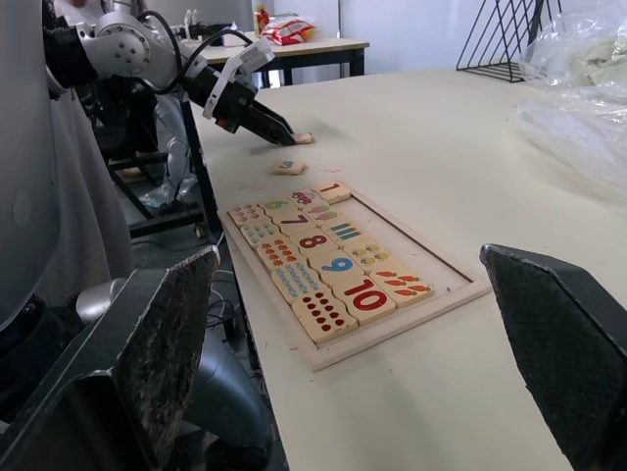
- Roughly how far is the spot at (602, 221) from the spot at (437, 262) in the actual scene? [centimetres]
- 15.2 cm
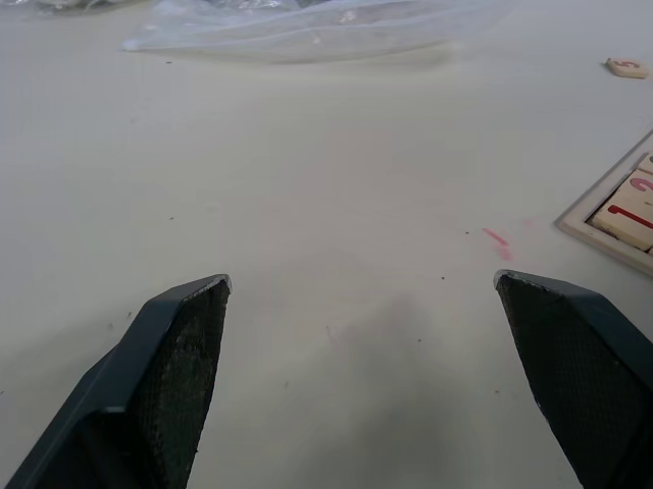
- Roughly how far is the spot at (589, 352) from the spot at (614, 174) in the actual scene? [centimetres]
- 21.5 cm
